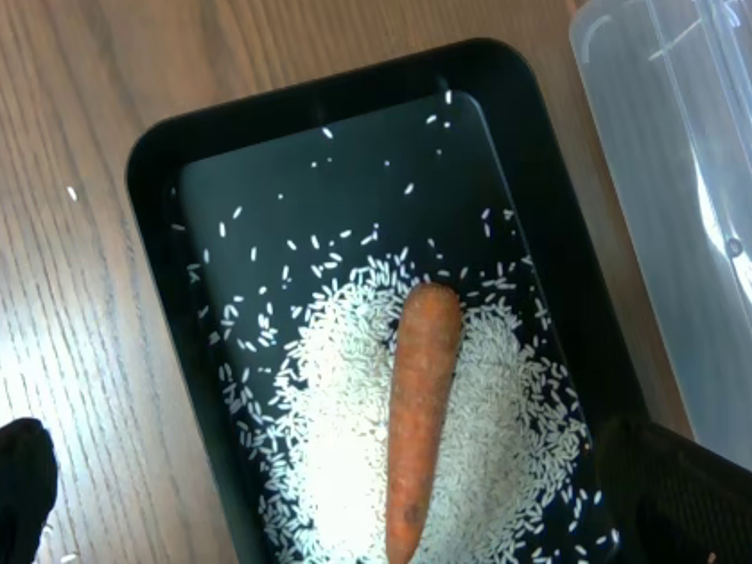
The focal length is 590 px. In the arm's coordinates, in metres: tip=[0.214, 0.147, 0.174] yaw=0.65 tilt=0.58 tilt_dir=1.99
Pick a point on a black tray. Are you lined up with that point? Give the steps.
Black tray: pixel (243, 151)
Spot straight below the gripper: (258, 355)
Offset right in the image ≈ -0.010 m
Offset up in the image ≈ 0.096 m
Image right, in the arm's axes = (cos(yaw), sin(yaw)) = (cos(0.65), sin(0.65)) = (0.796, 0.605)
Image up, in the arm's axes = (-sin(yaw), cos(yaw)) = (-0.605, 0.796)
Move = offset right × image right + offset up × image up = -0.010 × (0.796, 0.605) + 0.096 × (-0.605, 0.796) = (-0.066, 0.070) m
New position = tip + move = (0.214, 0.147) + (-0.066, 0.070) = (0.148, 0.217) m
Distance to move = √((-0.066)² + 0.070²) = 0.096 m
Lined up (within 0.02 m)? 0.096 ≥ 0.02, so no
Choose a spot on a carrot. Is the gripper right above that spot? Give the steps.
Carrot: pixel (431, 313)
Spot straight below the gripper: (258, 355)
Offset right in the image ≈ 0.075 m
Offset up in the image ≈ 0.021 m
Image right, in the arm's axes = (cos(yaw), sin(yaw)) = (cos(0.65), sin(0.65)) = (0.796, 0.605)
Image up, in the arm's axes = (-sin(yaw), cos(yaw)) = (-0.605, 0.796)
Move = offset right × image right + offset up × image up = 0.075 × (0.796, 0.605) + 0.021 × (-0.605, 0.796) = (0.047, 0.062) m
New position = tip + move = (0.214, 0.147) + (0.047, 0.062) = (0.261, 0.209) m
Distance to move = √(0.047² + 0.062²) = 0.078 m
Lined up (within 0.02 m)? 0.078 ≥ 0.02, so no
